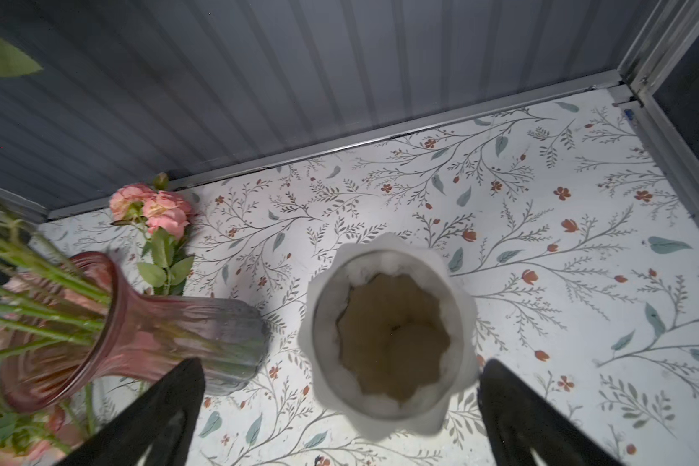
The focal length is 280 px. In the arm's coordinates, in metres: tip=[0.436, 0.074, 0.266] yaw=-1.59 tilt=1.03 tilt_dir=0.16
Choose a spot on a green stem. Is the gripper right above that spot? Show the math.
Green stem: at (7, 352)
Going straight down, the gripper lands at: (355, 378)
Error right in the image ≈ -0.248 m
Error up in the image ≈ 0.019 m
Image right, in the arm's axes = (cos(yaw), sin(yaw)) = (cos(-1.59), sin(-1.59)) = (-0.019, -1.000)
Image up, in the arm's axes = (-sin(yaw), cos(yaw)) = (1.000, -0.019)
Move = error right × image right + error up × image up = -0.248 × (-0.019, -1.000) + 0.019 × (1.000, -0.019) = (0.024, 0.248) m
New position = tip + move = (0.436, 0.074) + (0.024, 0.248) = (0.460, 0.322) m
Distance to move = √(0.024² + 0.248²) = 0.249 m
Lined up (within 0.02 m)? 0.249 ≥ 0.02, so no
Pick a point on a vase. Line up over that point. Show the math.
Vase: at (158, 329)
Going straight down, the gripper lands at: (355, 378)
Error right in the image ≈ -0.184 m
Error up in the image ≈ 0.038 m
Image right, in the arm's axes = (cos(yaw), sin(yaw)) = (cos(-1.59), sin(-1.59)) = (-0.019, -1.000)
Image up, in the arm's axes = (-sin(yaw), cos(yaw)) = (1.000, -0.019)
Move = error right × image right + error up × image up = -0.184 × (-0.019, -1.000) + 0.038 × (1.000, -0.019) = (0.041, 0.183) m
New position = tip + move = (0.436, 0.074) + (0.041, 0.183) = (0.477, 0.257) m
Distance to move = √(0.041² + 0.183²) = 0.188 m
Lined up before moving (within 0.02 m)? 0.188 ≥ 0.02, so no
